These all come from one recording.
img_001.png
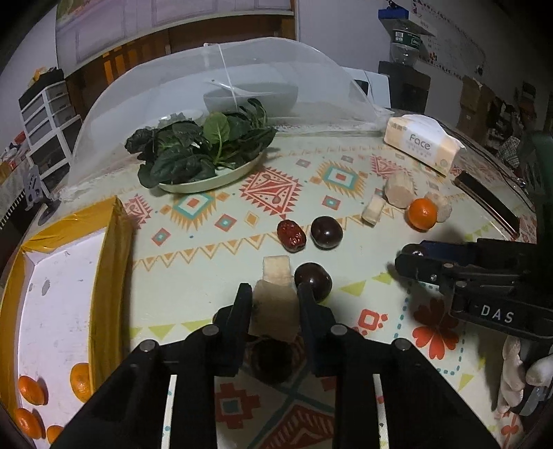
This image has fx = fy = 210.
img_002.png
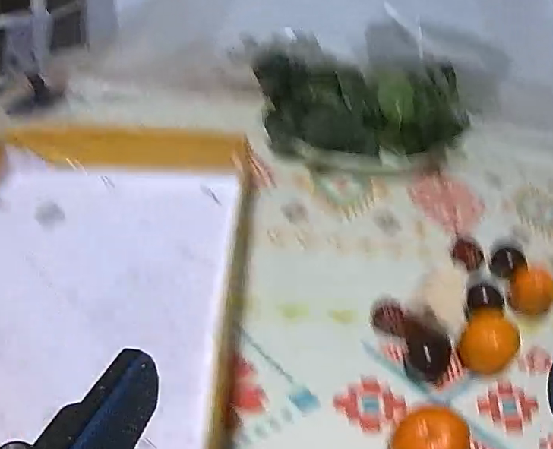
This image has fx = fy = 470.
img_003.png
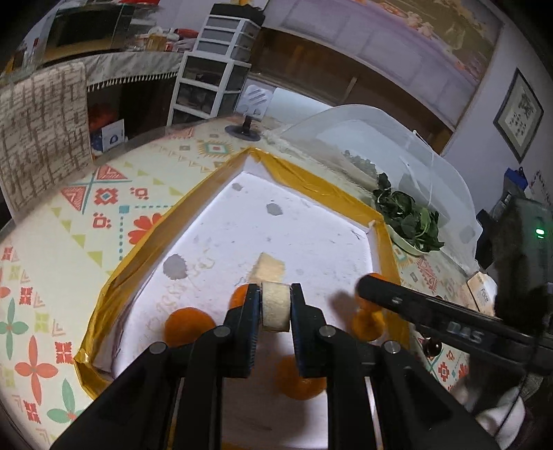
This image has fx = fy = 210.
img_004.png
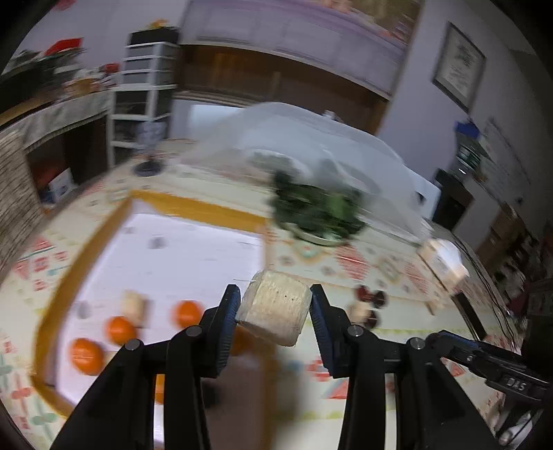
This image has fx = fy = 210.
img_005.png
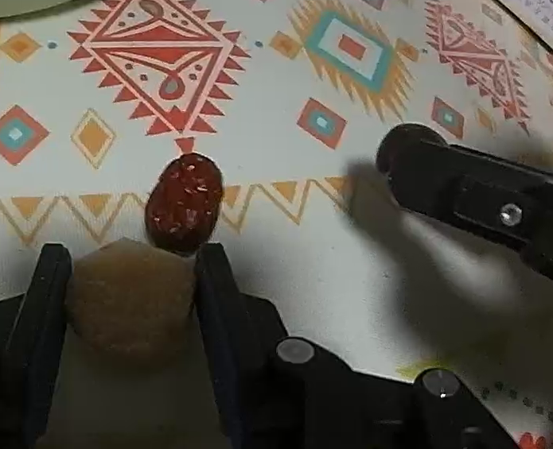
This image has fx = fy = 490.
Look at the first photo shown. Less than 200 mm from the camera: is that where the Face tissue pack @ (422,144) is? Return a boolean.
false
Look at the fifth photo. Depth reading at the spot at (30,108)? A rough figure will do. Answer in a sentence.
The distance between the lens and the spot at (30,108) is 148 mm.
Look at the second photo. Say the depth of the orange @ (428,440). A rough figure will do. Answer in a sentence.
The orange @ (428,440) has a depth from the camera of 186 mm.
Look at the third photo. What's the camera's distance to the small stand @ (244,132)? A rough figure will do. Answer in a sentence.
Relative to the camera, the small stand @ (244,132) sits at a depth of 428 mm.
